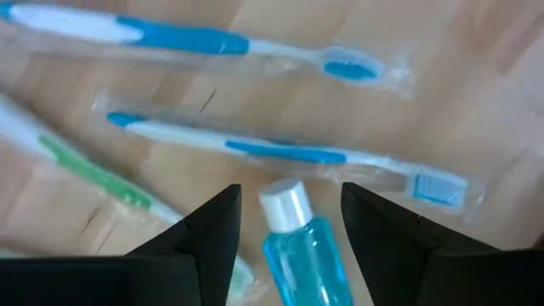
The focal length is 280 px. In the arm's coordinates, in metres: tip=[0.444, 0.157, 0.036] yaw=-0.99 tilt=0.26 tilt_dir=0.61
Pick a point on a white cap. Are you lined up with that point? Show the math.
White cap: pixel (284, 198)
Where the gripper would land: (294, 189)
Offset right in the image ≈ -0.005 m
Offset up in the image ≈ -0.004 m
Image right, in the arm's axes = (cos(yaw), sin(yaw)) = (cos(-0.99), sin(-0.99)) = (0.549, -0.836)
Image up, in the arm's axes = (-sin(yaw), cos(yaw)) = (0.836, 0.549)
Move = offset right × image right + offset up × image up = -0.005 × (0.549, -0.836) + (-0.004) × (0.836, 0.549) = (-0.006, 0.002) m
Target = tip + move = (0.444, 0.157) + (-0.006, 0.002) = (0.438, 0.159) m
Distance to move = √((-0.006)² + 0.002²) = 0.006 m
Lined up (within 0.02 m)? 0.006 < 0.02, so yes
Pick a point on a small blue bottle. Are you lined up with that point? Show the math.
Small blue bottle: pixel (301, 252)
Where the gripper would land: (294, 189)
Offset right in the image ≈ 0.003 m
Offset up in the image ≈ -0.030 m
Image right, in the arm's axes = (cos(yaw), sin(yaw)) = (cos(-0.99), sin(-0.99)) = (0.549, -0.836)
Image up, in the arm's axes = (-sin(yaw), cos(yaw)) = (0.836, 0.549)
Move = offset right × image right + offset up × image up = 0.003 × (0.549, -0.836) + (-0.030) × (0.836, 0.549) = (-0.023, -0.019) m
Target = tip + move = (0.444, 0.157) + (-0.023, -0.019) = (0.421, 0.138) m
Distance to move = √((-0.023)² + (-0.019)²) = 0.030 m
Lined up (within 0.02 m)? 0.030 ≥ 0.02, so no
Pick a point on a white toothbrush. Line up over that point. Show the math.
White toothbrush: pixel (93, 25)
Where the gripper would land: (294, 189)
Offset right in the image ≈ -0.094 m
Offset up in the image ≈ 0.075 m
Image right, in the arm's axes = (cos(yaw), sin(yaw)) = (cos(-0.99), sin(-0.99)) = (0.549, -0.836)
Image up, in the arm's axes = (-sin(yaw), cos(yaw)) = (0.836, 0.549)
Move = offset right × image right + offset up × image up = -0.094 × (0.549, -0.836) + 0.075 × (0.836, 0.549) = (0.011, 0.120) m
Target = tip + move = (0.444, 0.157) + (0.011, 0.120) = (0.455, 0.277) m
Distance to move = √(0.011² + 0.120²) = 0.121 m
Already lined up (within 0.02 m)? 0.121 ≥ 0.02, so no
